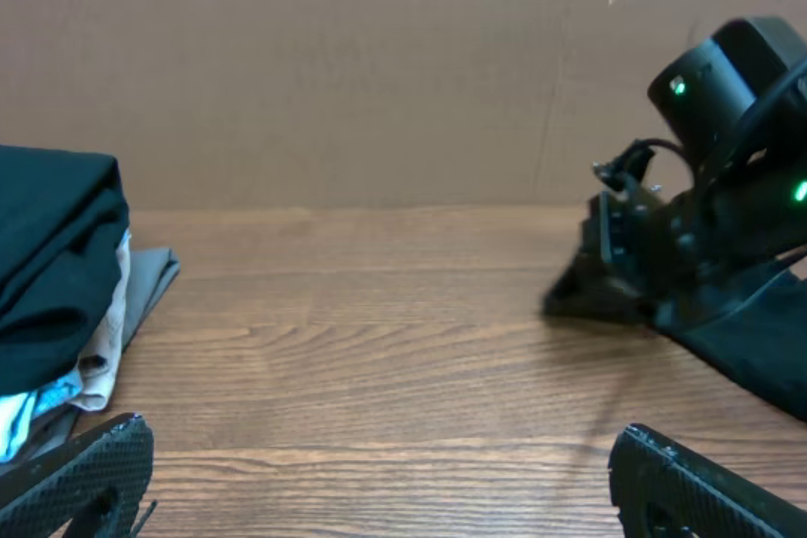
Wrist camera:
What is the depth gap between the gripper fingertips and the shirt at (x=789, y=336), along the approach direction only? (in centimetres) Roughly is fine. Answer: 25
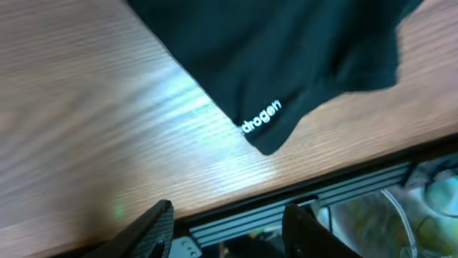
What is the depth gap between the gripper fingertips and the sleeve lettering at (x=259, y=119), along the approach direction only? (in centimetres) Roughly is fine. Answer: 12
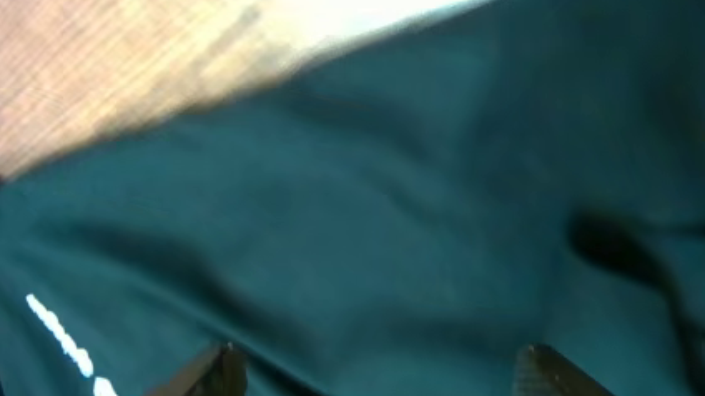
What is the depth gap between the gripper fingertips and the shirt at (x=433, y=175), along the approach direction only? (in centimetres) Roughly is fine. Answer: 12
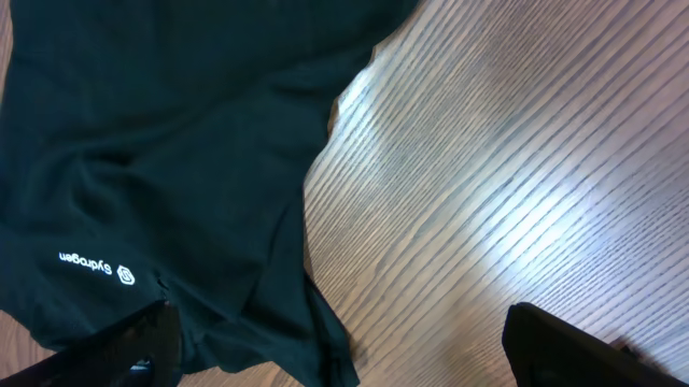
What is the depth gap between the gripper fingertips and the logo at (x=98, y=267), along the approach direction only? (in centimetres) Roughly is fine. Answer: 22
